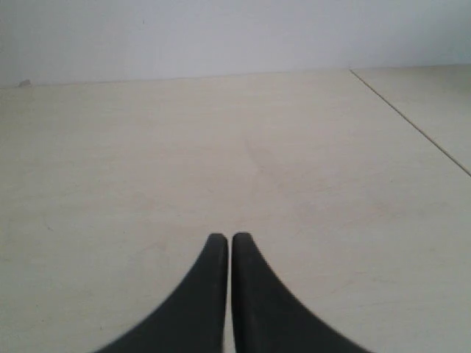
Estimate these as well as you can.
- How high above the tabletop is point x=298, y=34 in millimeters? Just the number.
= 71
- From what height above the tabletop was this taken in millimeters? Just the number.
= 258
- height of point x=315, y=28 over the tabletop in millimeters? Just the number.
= 79
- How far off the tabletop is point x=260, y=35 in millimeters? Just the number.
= 71
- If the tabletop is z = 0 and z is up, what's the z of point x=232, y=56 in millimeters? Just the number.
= 37
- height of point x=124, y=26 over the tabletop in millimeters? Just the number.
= 93
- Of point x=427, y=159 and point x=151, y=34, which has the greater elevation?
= point x=151, y=34
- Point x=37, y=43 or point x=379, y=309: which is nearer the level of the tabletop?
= point x=379, y=309
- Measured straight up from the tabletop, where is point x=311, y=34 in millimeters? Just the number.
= 70
